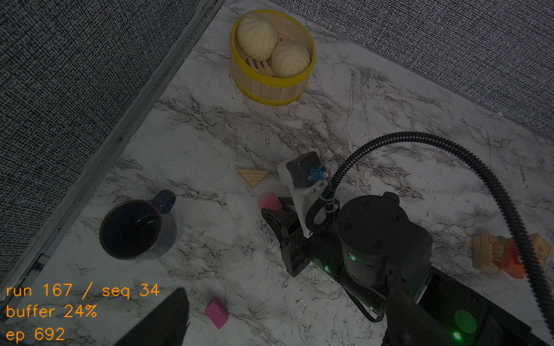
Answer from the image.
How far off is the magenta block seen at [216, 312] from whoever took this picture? around 28.3 cm
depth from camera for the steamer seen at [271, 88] around 39.1 cm
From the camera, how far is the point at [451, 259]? around 39.2 cm
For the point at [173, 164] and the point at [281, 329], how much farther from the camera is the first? around 5.4 cm
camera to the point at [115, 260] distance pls around 30.7 cm
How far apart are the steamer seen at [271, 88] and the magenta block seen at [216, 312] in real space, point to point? around 34.2 cm
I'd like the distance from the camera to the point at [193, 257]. around 32.3 cm
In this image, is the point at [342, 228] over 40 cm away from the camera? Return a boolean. false
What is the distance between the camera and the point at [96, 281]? around 29.6 cm
